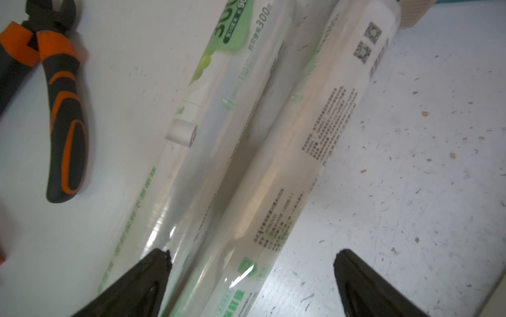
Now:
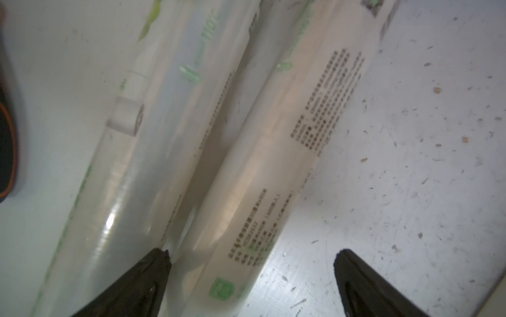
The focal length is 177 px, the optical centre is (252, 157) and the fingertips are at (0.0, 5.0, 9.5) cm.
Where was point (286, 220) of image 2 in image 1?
[298, 215]
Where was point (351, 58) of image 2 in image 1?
[347, 93]
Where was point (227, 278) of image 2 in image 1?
[252, 258]
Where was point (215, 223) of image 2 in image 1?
[243, 214]
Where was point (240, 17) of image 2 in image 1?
[264, 63]
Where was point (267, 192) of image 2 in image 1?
[284, 191]
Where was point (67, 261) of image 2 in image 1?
[134, 238]
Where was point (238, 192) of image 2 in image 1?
[261, 191]
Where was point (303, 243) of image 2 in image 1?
[311, 242]
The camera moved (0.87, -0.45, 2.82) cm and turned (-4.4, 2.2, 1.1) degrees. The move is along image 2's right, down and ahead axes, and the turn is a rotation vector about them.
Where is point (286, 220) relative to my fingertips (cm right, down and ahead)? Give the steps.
Same point in image 1: (298, 215)
Lens distortion: small
Corrected for the turn = (298, 215) rotated by (4.4, -2.2, -1.1) degrees = (291, 199)
Parallax in y = 199 - 220 = -21 px
Pixels from centre = 199 - 157 = 42 px
Depth = (focal length * move down - pixels from centre * move ahead) / parallax = (177 * (-0.45) - 42 * 2.82) / (-21) = (-79.65 - 118.44) / (-21) = -198.09 / (-21) = 9.4 cm
Right of the camera ≈ 1.8 cm
Down from the camera ≈ 3.1 cm
Offset = (right, down, depth) - fingertips = (1.8, 3.1, 9.4) - (0.0, 5.0, 9.5) = (1.8, -1.9, -0.1) cm
Between the fingers? maybe
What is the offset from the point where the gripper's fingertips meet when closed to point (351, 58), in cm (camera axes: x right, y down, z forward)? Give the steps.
Same point in image 1: (347, 93)
Lens distortion: small
Corrected for the turn = (347, 93) rotated by (4.4, -2.2, -1.1) degrees = (340, 77)
Parallax in y = 77 - 58 = 19 px
Pixels from centre = 77 - 157 = -80 px
Depth = (focal length * move down - pixels from centre * move ahead) / parallax = (177 * (-0.45) - (-80) * 2.82) / 19 = (-79.65 - (-225.6)) / 19 = 145.95 / 19 = 7.7 cm
Right of the camera ≈ 4.3 cm
Down from the camera ≈ -4.0 cm
Offset = (right, down, depth) - fingertips = (4.3, -4.0, 7.7) - (0.0, 5.0, 9.5) = (4.3, -9.0, -1.8) cm
Between the fingers? no
